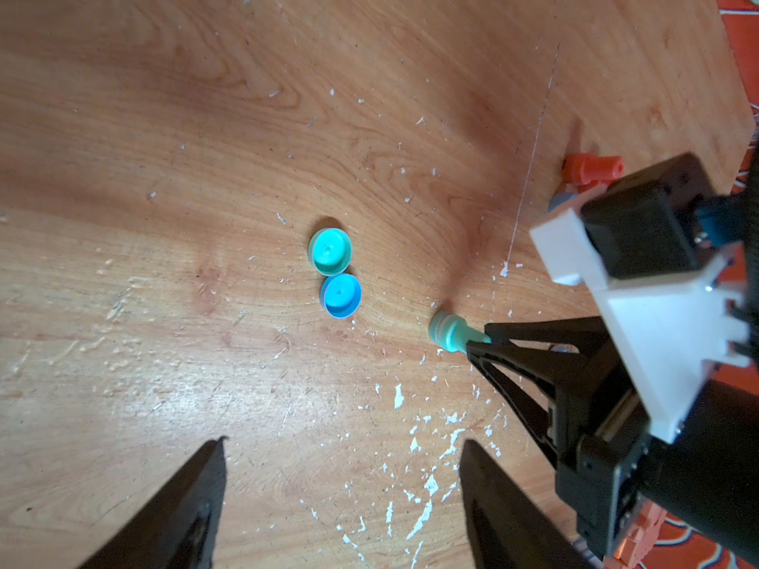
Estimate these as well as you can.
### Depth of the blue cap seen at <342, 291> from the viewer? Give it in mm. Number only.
201

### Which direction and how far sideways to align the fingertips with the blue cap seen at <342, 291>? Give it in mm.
right by 2

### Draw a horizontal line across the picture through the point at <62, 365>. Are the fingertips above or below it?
below

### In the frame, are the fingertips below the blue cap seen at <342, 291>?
yes

